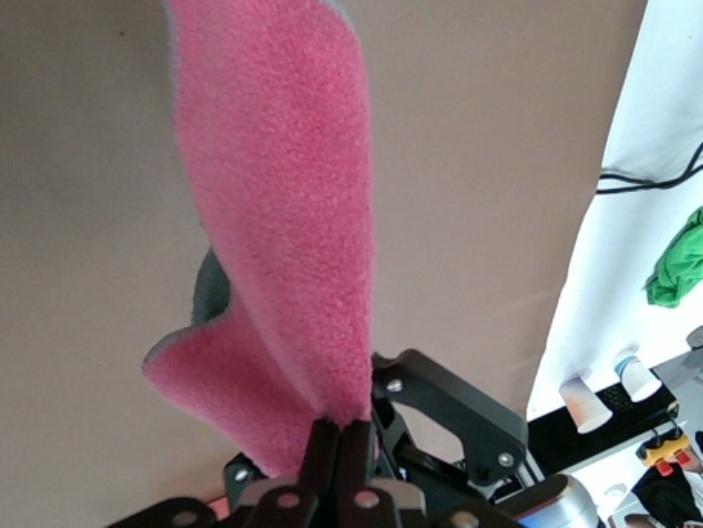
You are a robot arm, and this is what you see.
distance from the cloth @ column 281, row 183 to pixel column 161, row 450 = 691 mm
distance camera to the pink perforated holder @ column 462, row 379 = Not in the image
